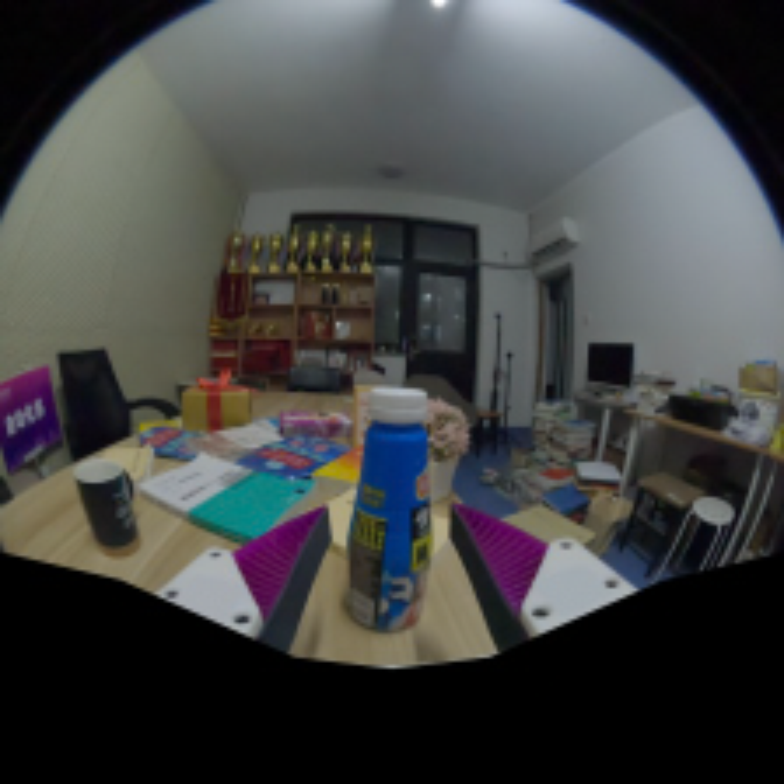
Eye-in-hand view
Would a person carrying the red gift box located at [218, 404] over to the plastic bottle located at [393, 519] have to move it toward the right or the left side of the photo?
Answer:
right
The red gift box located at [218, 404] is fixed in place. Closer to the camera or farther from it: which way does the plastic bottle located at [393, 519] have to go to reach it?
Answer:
farther
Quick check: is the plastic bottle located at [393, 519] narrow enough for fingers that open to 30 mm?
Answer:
no
